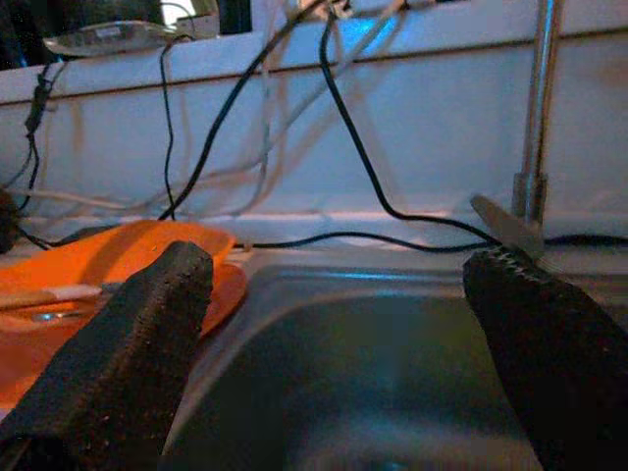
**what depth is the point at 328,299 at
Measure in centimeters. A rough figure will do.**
The range from the camera to the point at 328,299 is 37 centimeters.

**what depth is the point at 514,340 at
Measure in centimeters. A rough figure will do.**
The range from the camera to the point at 514,340 is 8 centimeters.

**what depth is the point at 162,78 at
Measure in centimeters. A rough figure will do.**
The range from the camera to the point at 162,78 is 42 centimeters.

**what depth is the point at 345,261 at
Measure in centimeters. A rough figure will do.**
The range from the camera to the point at 345,261 is 43 centimeters.

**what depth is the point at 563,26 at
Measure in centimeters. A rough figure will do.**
The range from the camera to the point at 563,26 is 32 centimeters.

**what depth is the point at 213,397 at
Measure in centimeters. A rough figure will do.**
The range from the camera to the point at 213,397 is 28 centimeters.

